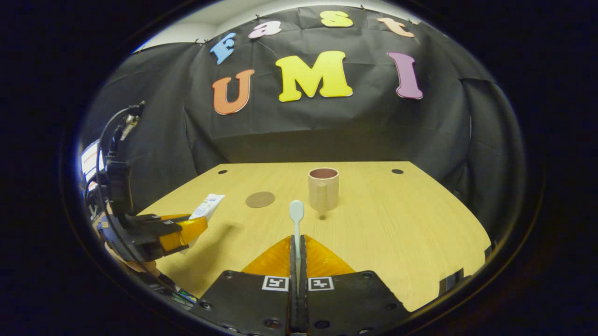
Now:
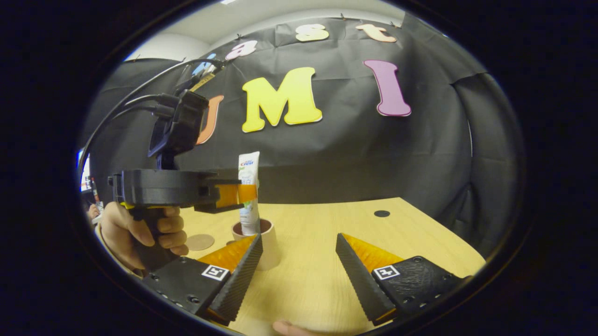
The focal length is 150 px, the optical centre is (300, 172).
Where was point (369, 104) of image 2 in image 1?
[390, 87]
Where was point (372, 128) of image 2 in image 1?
[391, 106]
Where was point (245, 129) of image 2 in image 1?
[281, 98]
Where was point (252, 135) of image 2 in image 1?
[290, 104]
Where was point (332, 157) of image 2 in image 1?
[360, 125]
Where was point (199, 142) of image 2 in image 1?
[233, 109]
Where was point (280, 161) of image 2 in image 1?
[317, 126]
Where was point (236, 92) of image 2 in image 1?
[268, 67]
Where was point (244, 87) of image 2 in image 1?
[277, 63]
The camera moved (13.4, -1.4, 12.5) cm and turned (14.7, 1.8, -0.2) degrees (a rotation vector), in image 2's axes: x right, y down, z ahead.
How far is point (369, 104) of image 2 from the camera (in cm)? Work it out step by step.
Same point in image 1: (390, 87)
Lens distortion: too large to triangulate
Estimated depth ≈ 45.3 cm
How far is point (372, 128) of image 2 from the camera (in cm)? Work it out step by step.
Same point in image 1: (391, 106)
Lens distortion: too large to triangulate
Estimated depth ≈ 47.3 cm
